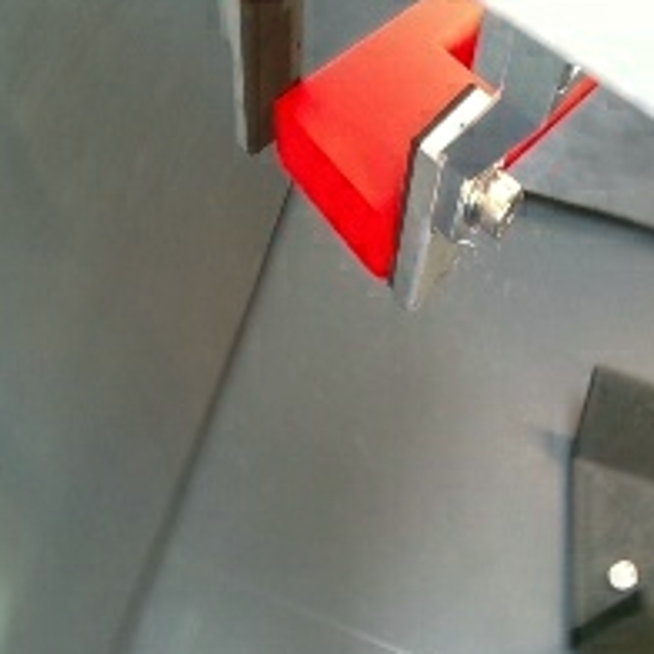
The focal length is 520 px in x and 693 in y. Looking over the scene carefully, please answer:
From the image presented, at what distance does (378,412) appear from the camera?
315mm

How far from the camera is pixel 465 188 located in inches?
4.38

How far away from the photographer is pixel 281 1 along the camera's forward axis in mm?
144

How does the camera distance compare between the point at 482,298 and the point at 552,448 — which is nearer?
the point at 552,448

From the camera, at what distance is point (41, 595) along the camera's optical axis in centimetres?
22.7

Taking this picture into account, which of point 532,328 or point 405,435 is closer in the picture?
point 405,435

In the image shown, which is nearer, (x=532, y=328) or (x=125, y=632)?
(x=125, y=632)

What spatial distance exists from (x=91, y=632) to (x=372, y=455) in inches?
6.22

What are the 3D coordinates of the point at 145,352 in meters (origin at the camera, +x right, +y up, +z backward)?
(-0.098, -0.010, -0.278)

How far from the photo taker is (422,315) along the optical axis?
0.34 meters

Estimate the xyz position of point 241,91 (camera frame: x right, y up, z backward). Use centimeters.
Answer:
(-2.5, 5.2, -15.1)

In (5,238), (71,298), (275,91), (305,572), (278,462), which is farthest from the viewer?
(278,462)

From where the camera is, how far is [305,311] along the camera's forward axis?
34.3cm

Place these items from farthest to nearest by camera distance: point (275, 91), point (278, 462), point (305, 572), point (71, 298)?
point (278, 462), point (305, 572), point (71, 298), point (275, 91)

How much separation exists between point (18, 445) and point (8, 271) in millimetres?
59

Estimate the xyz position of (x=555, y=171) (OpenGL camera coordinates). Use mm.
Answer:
(163, 83, -375)

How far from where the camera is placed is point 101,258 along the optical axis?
26.5cm

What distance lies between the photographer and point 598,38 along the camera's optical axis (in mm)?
65

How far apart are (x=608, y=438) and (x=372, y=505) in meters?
0.13

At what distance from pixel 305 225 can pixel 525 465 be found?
18.6 centimetres

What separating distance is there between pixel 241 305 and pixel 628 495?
235 millimetres

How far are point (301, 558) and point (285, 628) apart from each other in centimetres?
2.7

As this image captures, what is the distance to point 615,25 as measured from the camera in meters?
0.06
